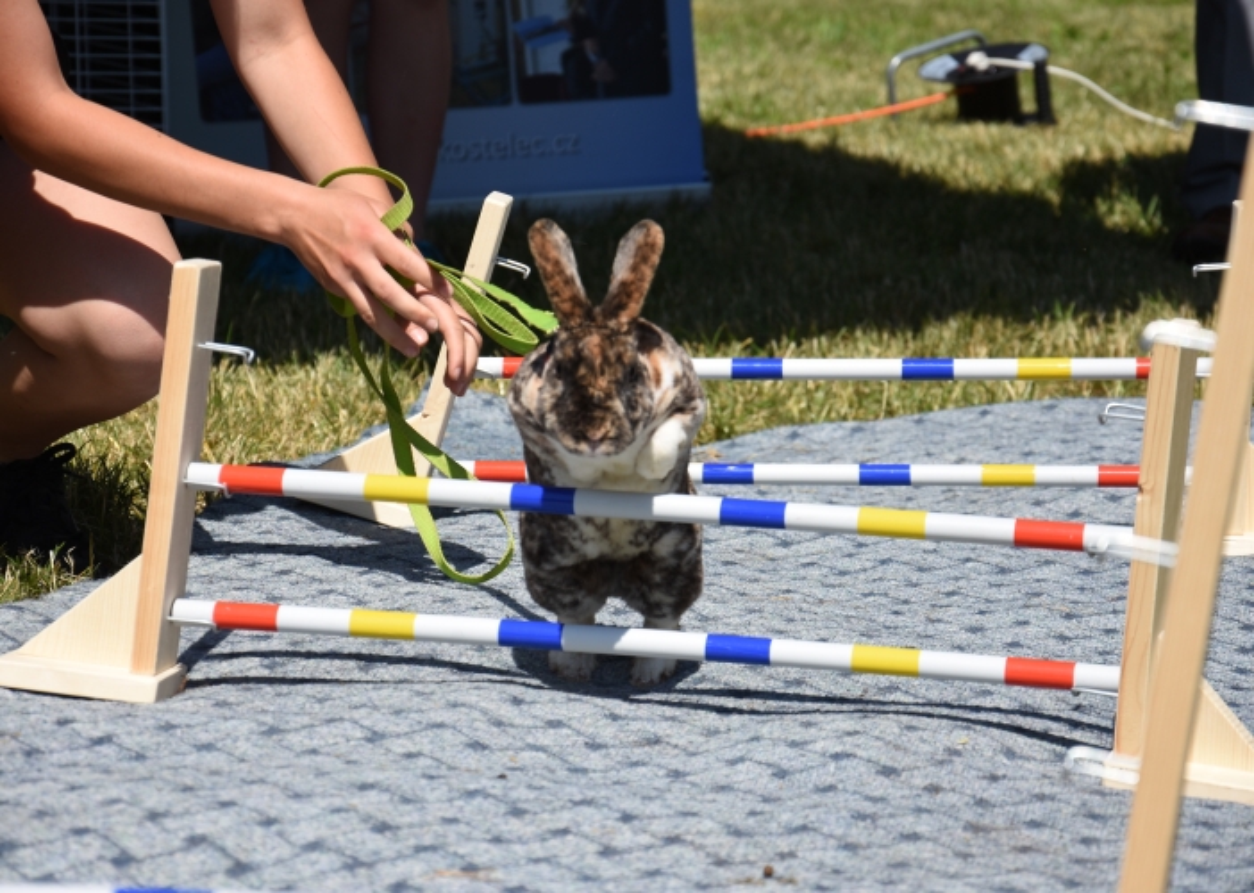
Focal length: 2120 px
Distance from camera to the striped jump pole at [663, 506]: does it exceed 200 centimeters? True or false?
false
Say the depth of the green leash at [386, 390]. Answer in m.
roughly 1.668 meters
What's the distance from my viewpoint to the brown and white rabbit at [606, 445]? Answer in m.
roughly 1.465 meters
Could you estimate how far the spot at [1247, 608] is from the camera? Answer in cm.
roughly 183.3 centimeters
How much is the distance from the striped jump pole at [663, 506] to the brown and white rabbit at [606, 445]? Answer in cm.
roughly 6.4 centimeters
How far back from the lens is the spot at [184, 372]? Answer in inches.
roughly 62.0 inches
